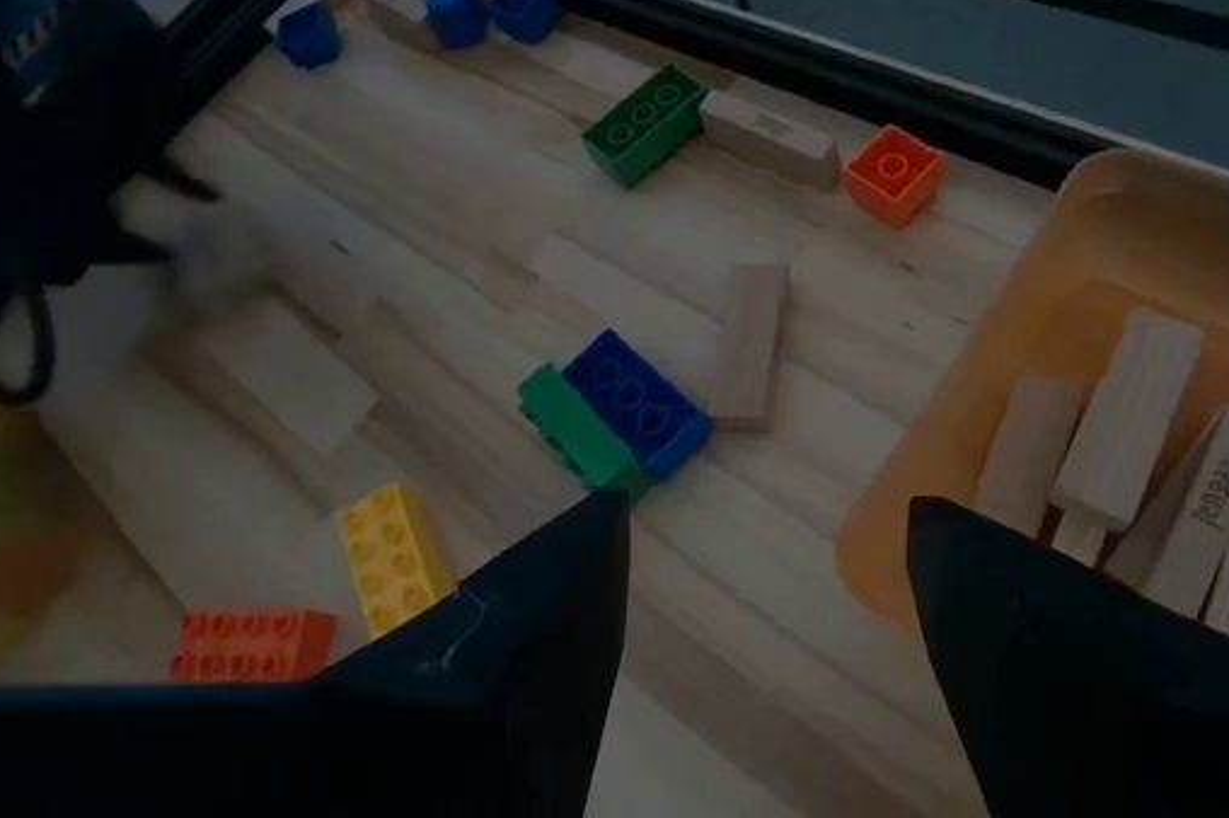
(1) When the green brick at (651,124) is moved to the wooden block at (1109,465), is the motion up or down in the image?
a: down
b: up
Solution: a
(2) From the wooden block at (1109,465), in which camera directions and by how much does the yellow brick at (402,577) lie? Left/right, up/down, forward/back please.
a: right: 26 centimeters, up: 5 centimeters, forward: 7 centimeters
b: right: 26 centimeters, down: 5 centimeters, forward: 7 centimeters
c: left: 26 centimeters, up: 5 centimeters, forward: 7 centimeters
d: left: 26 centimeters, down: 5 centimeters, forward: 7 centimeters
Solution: d
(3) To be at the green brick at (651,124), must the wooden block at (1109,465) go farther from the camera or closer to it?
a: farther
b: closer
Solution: a
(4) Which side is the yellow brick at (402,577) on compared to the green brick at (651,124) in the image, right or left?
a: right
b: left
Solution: b
